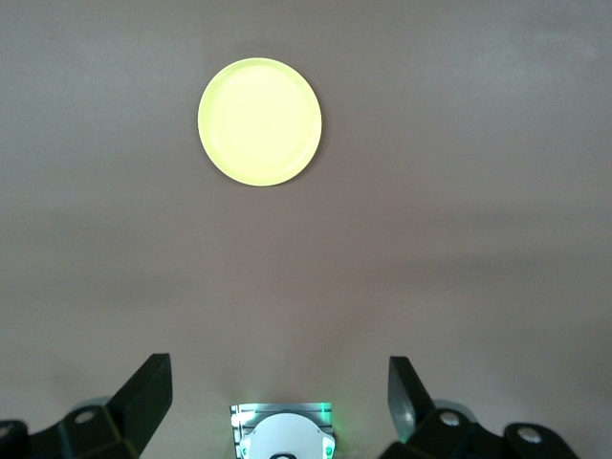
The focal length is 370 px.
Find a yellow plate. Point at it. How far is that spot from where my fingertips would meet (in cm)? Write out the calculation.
Where the fingertips would meet: at (284, 365), depth ≈ 16.4 cm
Yellow plate: at (260, 110), depth ≈ 56.1 cm
Forward = object depth − fingertip depth = 56.1 − 16.4 = 39.7 cm
Right of the fingertips ≈ -6.2 cm
Down from the fingertips ≈ -24.3 cm
Total distance = √(forward² + right² + down²) = √(39.7² + (-6.2)² + (-24.3)²) = 47.0 cm
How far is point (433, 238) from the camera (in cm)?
61.7
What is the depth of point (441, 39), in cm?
53.3
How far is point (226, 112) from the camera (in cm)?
56.1
